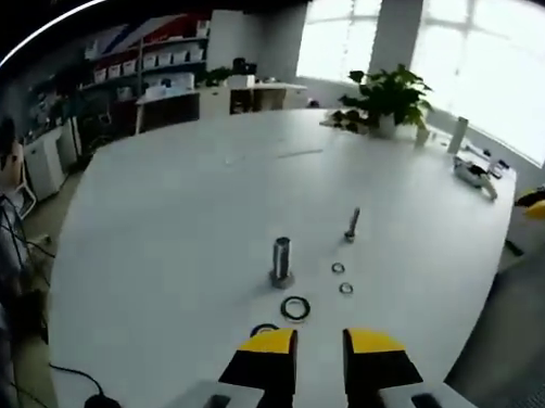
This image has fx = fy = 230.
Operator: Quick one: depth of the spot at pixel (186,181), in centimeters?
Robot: 50.0 centimeters.
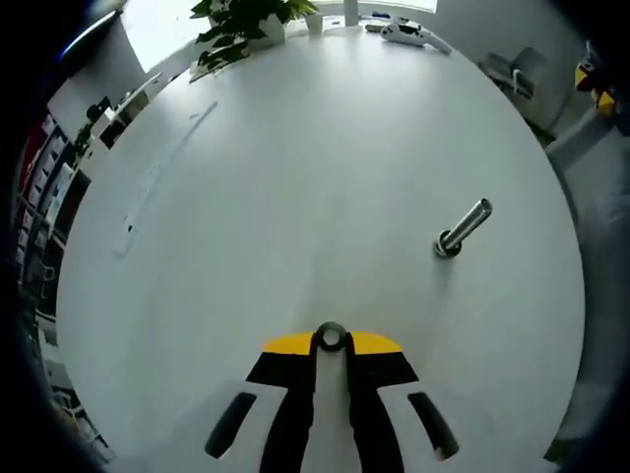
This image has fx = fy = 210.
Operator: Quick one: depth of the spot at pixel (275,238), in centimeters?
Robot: 15.7 centimeters.
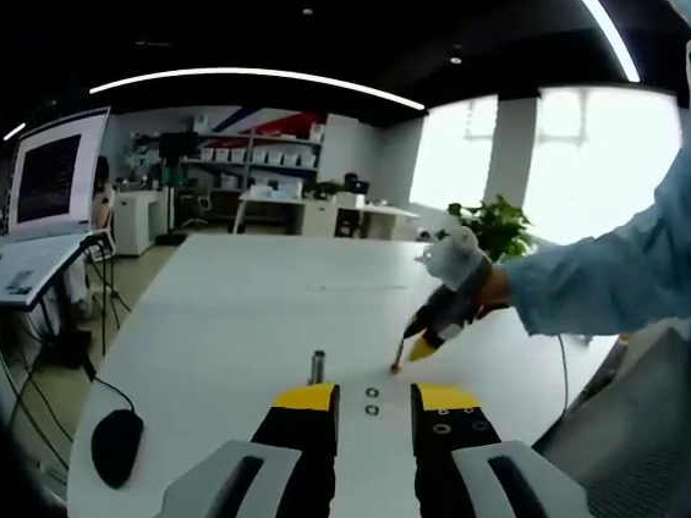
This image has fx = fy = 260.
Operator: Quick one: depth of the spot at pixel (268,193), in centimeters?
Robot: 322.3 centimeters.
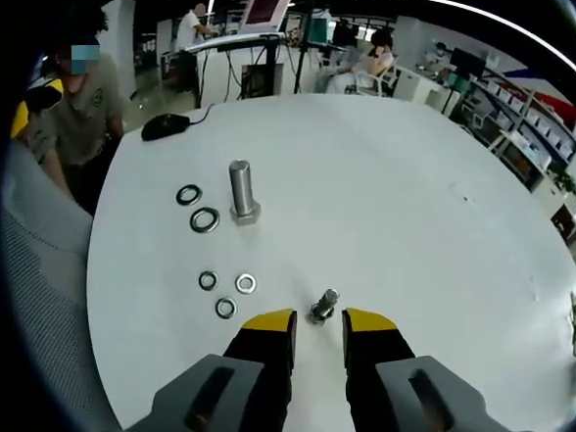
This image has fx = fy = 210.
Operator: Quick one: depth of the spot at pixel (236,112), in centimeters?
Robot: 41.3 centimeters.
